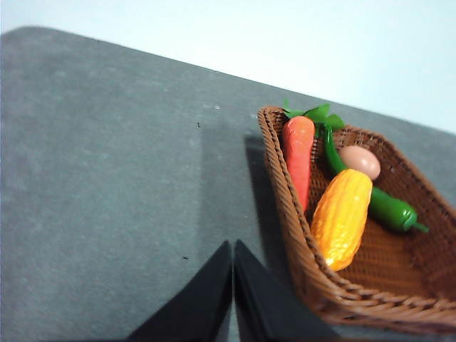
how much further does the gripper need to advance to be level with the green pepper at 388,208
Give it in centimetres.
20.8 cm
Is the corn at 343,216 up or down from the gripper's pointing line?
down
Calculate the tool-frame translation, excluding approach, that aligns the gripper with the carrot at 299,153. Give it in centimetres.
right by 7.5 cm, down by 3.9 cm
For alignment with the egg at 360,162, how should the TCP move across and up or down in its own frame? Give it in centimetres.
right by 16.1 cm, down by 6.4 cm
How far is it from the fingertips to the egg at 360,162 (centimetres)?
33.7 cm
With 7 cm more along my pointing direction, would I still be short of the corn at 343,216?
yes
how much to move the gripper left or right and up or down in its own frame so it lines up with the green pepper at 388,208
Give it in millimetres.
right by 166 mm, down by 89 mm
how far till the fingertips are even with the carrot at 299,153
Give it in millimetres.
249 mm
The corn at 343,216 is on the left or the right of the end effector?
right
